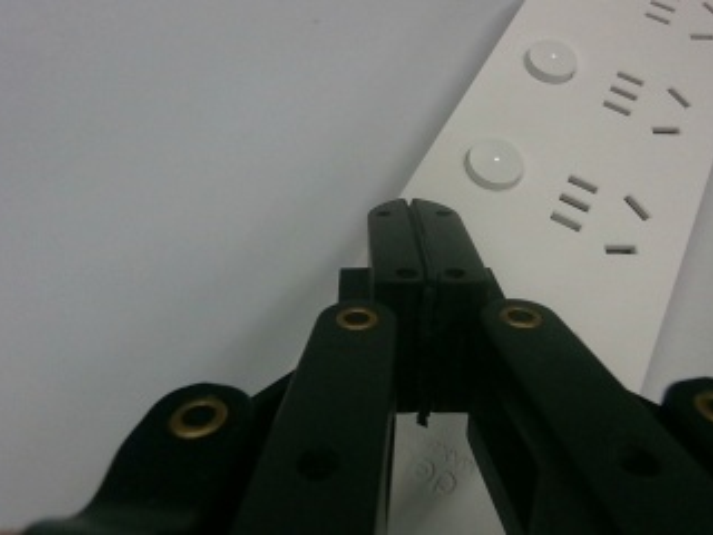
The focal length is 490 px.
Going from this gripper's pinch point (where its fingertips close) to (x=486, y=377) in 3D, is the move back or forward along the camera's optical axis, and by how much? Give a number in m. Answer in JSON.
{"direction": "back", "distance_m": 0.037}

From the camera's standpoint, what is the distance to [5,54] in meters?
0.182

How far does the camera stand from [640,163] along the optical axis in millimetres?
123

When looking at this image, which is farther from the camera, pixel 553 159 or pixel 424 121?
pixel 424 121

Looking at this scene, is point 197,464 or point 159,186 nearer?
point 197,464

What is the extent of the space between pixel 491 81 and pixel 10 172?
15.3cm

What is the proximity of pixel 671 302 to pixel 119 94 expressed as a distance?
194 mm

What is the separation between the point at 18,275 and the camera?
0.144 meters

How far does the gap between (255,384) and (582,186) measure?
0.099 meters

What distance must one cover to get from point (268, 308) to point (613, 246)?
92 millimetres

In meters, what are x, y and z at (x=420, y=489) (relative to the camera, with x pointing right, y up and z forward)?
(0.011, -0.039, 0.084)

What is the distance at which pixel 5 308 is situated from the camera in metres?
0.140

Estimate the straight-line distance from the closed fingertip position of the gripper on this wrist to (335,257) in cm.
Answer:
4.1

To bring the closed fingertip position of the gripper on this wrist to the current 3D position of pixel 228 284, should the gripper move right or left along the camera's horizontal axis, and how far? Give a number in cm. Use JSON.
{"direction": "left", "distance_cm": 5.2}

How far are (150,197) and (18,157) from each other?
0.158 feet

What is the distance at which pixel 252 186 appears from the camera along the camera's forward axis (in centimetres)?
15.7

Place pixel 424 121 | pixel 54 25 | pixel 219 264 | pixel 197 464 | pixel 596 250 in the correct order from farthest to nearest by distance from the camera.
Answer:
1. pixel 54 25
2. pixel 424 121
3. pixel 219 264
4. pixel 596 250
5. pixel 197 464

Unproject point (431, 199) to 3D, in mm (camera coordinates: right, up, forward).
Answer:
(18, 17, 118)

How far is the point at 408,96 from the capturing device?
0.173 meters

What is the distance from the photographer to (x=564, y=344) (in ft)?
0.225

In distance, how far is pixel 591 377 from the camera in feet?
0.203

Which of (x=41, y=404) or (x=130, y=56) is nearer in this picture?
(x=41, y=404)

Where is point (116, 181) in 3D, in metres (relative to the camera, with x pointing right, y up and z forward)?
(-0.077, 0.028, 0.158)

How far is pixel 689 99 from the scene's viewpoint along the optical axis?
13.3 centimetres

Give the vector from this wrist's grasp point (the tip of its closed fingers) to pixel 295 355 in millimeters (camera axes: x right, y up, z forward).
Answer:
(-31, -22, 22)

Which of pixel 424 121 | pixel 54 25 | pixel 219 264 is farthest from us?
pixel 54 25
